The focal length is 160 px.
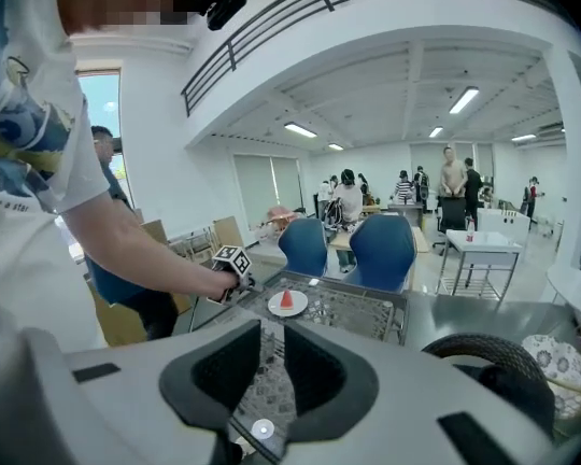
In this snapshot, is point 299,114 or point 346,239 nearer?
point 346,239

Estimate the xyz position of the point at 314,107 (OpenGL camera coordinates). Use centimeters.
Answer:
(44.8, 215.7, -245.2)

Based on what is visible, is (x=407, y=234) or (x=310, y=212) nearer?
(x=407, y=234)

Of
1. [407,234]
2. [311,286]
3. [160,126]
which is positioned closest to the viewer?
[311,286]

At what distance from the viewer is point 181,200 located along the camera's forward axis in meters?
2.786

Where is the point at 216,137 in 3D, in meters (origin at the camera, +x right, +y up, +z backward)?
(-1.673, 2.258, -3.311)

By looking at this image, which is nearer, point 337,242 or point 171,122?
point 337,242

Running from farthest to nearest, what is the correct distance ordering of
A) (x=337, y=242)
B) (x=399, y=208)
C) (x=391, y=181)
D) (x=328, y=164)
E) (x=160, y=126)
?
(x=328, y=164) > (x=391, y=181) > (x=399, y=208) > (x=160, y=126) > (x=337, y=242)

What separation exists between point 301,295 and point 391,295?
344 mm

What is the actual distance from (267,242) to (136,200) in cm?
319.3

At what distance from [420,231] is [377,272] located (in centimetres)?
103.7

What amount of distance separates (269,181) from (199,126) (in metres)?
2.885

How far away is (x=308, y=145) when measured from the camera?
5.473 metres

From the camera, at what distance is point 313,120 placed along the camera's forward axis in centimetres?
327.2

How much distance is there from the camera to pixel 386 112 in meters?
2.894

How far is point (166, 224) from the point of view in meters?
2.558

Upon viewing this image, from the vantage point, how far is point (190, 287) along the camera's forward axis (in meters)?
0.318

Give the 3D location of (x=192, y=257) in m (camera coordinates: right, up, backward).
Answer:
(-1.670, -0.417, -2.456)

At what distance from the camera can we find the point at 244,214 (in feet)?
13.551

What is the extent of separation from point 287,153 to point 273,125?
217.3 centimetres

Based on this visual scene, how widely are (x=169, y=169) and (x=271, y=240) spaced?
119.43 inches

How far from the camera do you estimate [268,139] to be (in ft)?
14.250

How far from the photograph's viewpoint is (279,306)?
1.894 ft
